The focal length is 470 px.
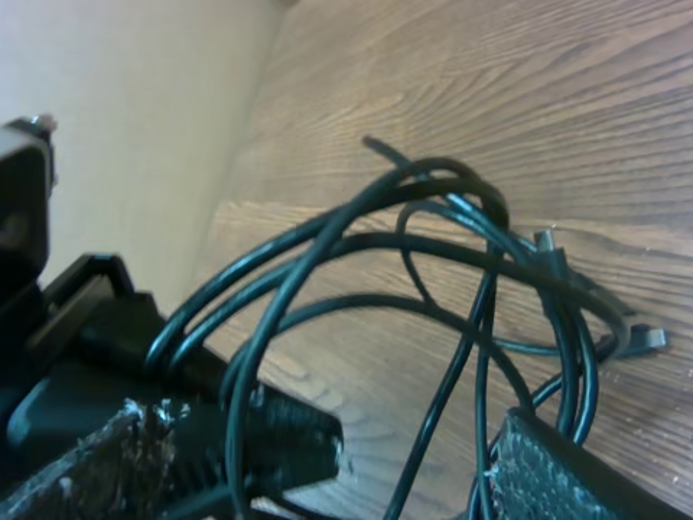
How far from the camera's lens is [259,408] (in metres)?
0.13

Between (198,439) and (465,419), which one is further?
(465,419)

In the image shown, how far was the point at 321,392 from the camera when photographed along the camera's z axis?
1.371 ft

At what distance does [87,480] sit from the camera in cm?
6.3

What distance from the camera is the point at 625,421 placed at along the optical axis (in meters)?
0.22

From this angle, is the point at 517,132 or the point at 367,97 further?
the point at 367,97

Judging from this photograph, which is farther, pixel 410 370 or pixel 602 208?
pixel 410 370

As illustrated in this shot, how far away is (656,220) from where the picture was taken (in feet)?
0.77

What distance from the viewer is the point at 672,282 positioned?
0.22 meters

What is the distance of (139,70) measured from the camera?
76.4 centimetres

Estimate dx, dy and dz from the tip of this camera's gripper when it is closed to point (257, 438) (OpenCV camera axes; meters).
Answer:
(-0.022, 0.013, 0.028)

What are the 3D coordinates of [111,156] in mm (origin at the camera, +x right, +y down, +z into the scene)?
(-384, -169, 756)

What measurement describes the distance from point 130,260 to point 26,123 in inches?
29.10

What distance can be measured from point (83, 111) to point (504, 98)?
66.7 cm

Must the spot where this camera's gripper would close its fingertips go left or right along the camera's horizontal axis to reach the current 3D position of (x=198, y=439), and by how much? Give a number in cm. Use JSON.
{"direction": "left", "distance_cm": 3.6}

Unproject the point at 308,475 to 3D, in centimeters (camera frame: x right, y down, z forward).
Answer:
(-1.1, 6.1, 13.1)

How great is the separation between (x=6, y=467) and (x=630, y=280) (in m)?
0.26

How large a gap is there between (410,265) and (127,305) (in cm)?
25.3

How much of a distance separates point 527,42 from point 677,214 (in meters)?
0.18

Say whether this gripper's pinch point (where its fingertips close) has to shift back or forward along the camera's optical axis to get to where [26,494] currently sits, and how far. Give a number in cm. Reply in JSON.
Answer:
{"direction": "back", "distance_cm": 3.7}

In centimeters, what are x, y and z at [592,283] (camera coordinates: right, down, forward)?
(13.0, 1.3, 24.9)

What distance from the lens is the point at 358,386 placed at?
1.241 feet

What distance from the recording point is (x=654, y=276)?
22.6 centimetres

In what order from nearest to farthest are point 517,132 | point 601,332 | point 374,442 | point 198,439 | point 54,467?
point 54,467
point 198,439
point 601,332
point 517,132
point 374,442

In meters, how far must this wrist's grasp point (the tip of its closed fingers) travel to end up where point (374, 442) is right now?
0.27

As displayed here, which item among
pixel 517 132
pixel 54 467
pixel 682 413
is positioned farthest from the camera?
pixel 517 132

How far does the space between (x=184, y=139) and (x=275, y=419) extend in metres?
0.78
